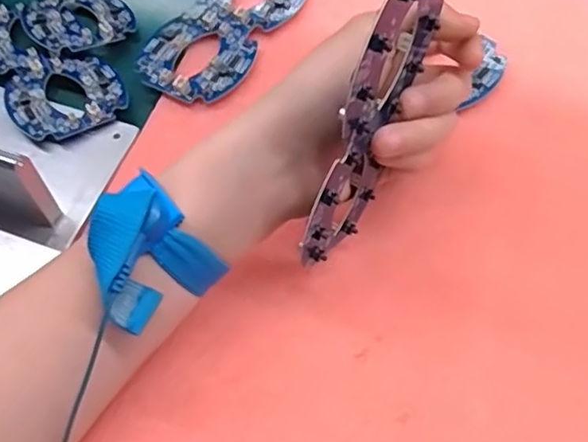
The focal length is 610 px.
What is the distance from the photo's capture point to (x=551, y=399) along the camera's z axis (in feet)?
0.893

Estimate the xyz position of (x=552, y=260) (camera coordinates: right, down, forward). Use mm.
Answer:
(126, 19, 305)

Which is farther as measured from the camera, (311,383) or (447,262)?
(447,262)

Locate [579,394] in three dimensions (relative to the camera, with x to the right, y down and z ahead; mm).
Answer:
(125, 76, 274)

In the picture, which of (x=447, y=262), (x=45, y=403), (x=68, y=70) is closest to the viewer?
(x=45, y=403)

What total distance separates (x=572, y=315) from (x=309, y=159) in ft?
0.479

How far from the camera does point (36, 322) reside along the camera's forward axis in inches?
8.96

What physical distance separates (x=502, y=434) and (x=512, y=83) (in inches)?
7.98

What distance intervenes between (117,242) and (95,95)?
16.6 centimetres

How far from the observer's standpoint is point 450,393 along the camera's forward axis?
10.69 inches

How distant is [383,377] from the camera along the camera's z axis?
0.902 ft

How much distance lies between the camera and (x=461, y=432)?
263 millimetres

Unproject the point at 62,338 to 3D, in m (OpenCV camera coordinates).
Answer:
(-0.088, 0.044, 0.230)

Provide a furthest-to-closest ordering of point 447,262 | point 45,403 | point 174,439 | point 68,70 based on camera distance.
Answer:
point 68,70, point 447,262, point 174,439, point 45,403

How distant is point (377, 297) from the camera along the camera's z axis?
0.967 ft

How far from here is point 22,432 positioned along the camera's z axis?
227 millimetres

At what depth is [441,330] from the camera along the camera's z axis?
286mm

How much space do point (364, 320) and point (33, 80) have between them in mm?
239

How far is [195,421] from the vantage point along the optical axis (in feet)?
0.867

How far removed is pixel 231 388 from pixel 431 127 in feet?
0.473

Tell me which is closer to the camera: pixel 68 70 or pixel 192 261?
pixel 192 261

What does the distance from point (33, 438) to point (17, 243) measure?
4.76 inches

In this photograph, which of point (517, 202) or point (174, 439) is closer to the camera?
point (174, 439)
